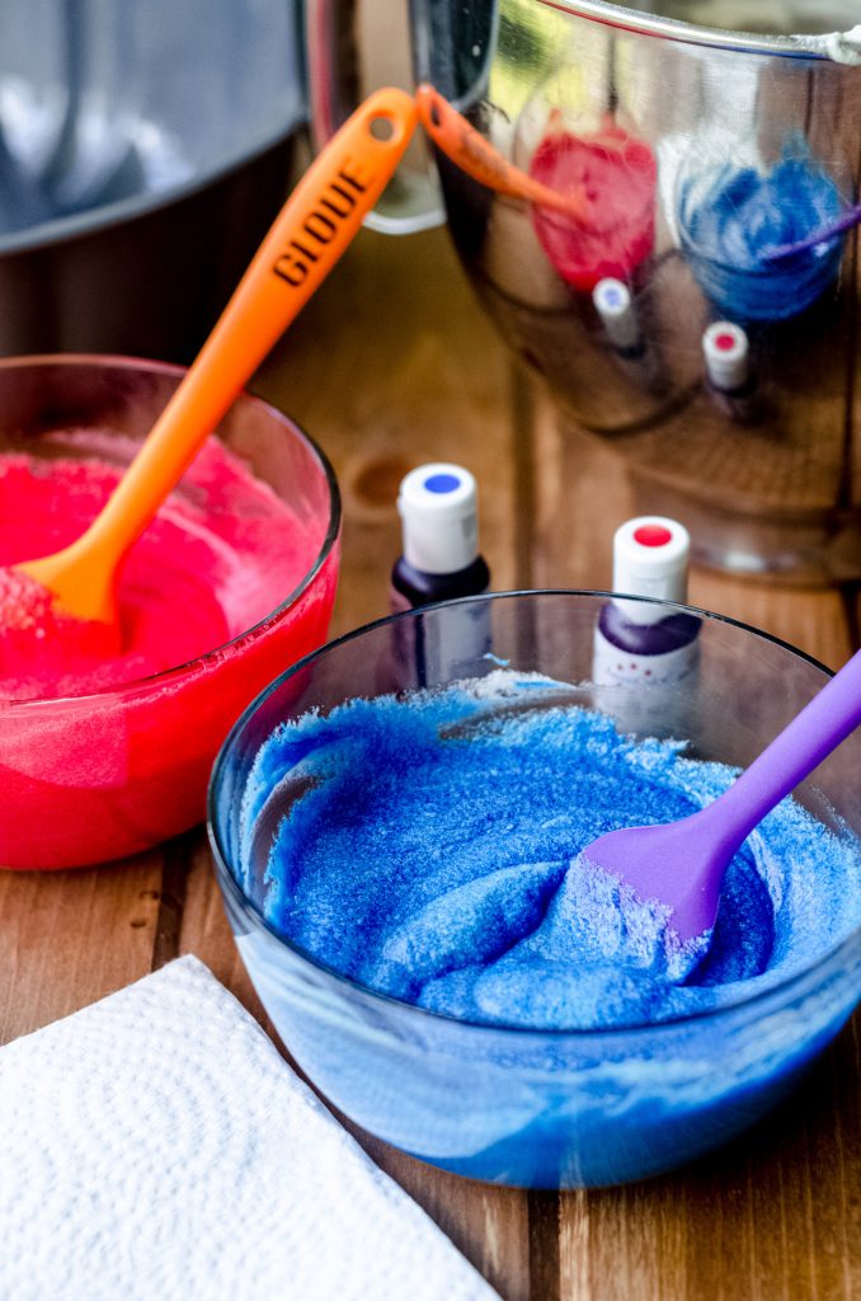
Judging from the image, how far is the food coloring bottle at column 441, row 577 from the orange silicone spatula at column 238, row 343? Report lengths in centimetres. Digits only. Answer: 10.1
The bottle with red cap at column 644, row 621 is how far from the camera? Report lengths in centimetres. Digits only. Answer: 71.1
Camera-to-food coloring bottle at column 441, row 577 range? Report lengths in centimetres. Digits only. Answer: 78.7
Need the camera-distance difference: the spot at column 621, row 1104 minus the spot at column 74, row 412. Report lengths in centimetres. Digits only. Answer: -23.2
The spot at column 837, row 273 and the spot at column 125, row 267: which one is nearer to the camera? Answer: spot at column 837, row 273
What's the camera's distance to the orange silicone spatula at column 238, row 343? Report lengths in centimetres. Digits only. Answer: 75.9
